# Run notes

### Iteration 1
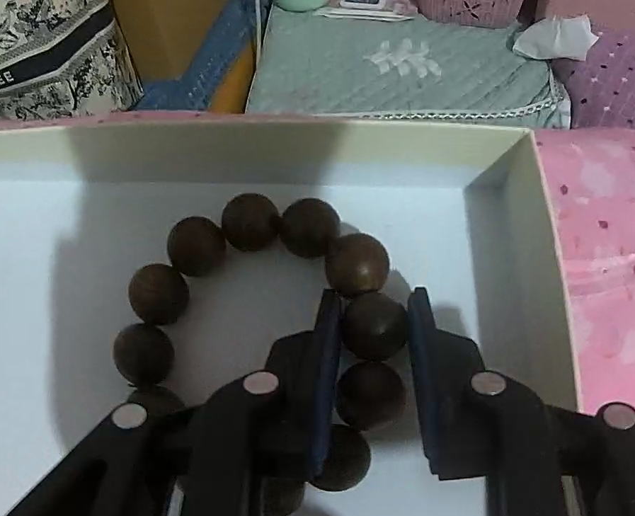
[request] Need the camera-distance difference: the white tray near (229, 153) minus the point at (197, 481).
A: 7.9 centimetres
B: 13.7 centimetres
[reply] A
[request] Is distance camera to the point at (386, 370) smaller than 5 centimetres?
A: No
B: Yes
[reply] A
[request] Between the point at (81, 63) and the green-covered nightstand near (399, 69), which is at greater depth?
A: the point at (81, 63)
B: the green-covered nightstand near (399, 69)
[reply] B

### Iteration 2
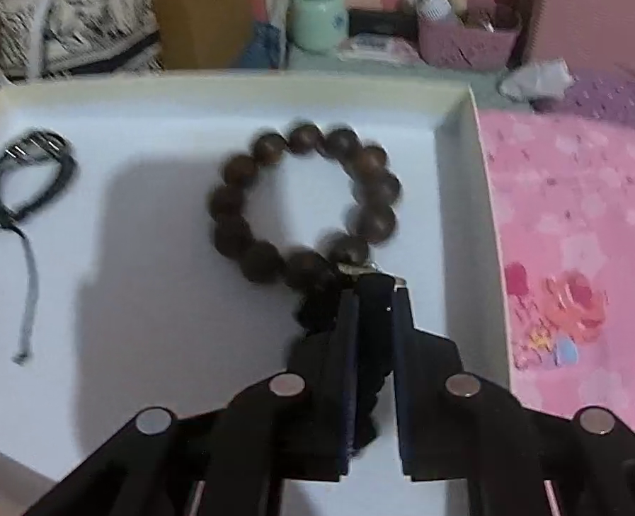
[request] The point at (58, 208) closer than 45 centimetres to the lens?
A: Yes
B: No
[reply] A
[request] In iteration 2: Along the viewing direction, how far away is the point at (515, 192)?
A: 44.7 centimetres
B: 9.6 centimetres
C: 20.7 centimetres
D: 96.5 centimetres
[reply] C
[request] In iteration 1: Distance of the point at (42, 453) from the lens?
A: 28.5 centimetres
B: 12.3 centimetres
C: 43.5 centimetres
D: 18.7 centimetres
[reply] B
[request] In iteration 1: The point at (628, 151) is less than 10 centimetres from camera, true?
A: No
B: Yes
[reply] A
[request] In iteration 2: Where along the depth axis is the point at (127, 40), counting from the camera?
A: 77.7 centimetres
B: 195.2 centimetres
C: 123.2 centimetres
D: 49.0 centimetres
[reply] D
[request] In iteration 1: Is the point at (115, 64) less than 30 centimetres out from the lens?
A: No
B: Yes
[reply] A
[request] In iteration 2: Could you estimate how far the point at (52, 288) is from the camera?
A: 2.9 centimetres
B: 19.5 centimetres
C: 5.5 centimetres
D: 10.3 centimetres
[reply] B
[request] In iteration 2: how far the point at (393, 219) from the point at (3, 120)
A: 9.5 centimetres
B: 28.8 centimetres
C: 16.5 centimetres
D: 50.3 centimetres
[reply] B
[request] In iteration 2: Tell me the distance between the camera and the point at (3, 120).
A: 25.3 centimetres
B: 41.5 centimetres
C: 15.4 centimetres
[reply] A
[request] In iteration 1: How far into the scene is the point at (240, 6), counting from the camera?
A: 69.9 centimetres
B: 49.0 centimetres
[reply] A
